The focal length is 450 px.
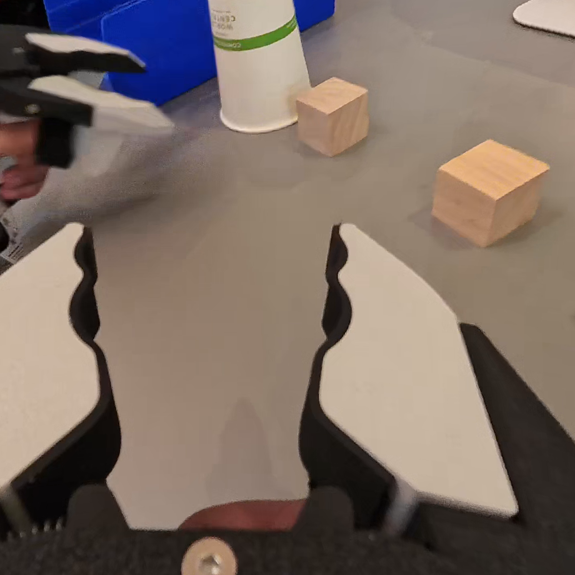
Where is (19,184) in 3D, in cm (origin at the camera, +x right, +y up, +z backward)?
(-20.0, 7.7, -29.9)

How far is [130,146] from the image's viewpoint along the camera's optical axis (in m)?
0.40

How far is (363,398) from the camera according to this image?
0.256 feet

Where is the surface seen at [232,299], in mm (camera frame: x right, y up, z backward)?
(-37, -6, -276)

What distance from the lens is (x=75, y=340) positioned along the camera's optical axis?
79 mm

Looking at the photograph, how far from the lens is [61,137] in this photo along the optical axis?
0.878 feet

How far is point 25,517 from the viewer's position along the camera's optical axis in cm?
6.0

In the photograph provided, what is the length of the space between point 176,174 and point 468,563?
35.3cm

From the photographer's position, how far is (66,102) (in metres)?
0.24

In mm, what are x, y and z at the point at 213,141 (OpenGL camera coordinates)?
(-70, 133, -391)

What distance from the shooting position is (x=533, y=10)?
0.44 meters

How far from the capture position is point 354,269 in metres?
0.11

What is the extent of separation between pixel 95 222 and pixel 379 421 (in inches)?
12.69

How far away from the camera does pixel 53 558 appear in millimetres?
48
